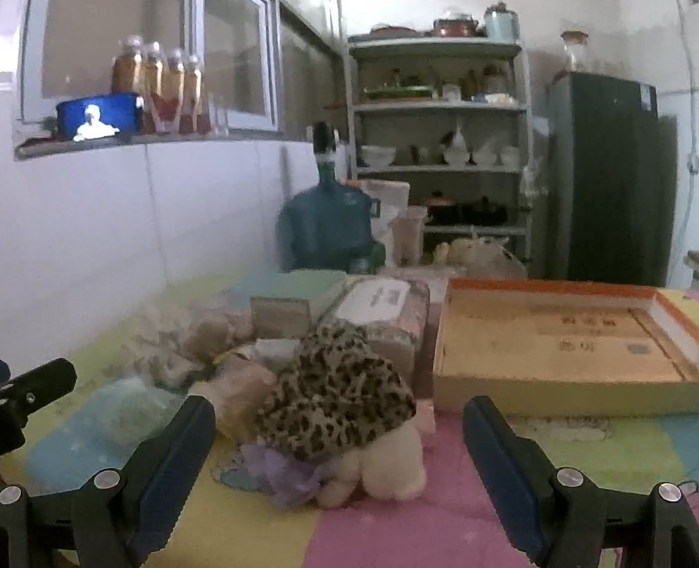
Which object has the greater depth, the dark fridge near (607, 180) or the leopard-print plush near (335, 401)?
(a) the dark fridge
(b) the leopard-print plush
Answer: (a) the dark fridge
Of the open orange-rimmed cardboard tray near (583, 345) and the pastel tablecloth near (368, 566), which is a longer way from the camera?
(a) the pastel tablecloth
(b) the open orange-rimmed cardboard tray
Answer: (b) the open orange-rimmed cardboard tray
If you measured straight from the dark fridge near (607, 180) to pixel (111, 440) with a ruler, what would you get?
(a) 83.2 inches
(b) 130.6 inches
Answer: (a) 83.2 inches
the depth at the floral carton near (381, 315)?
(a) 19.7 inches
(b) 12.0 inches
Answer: (b) 12.0 inches
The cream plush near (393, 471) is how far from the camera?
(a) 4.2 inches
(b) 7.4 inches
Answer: (b) 7.4 inches
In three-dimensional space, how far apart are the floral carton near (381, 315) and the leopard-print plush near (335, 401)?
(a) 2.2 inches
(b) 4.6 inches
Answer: (b) 4.6 inches
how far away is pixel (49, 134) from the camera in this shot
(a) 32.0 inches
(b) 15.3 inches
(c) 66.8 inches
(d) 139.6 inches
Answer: (b) 15.3 inches
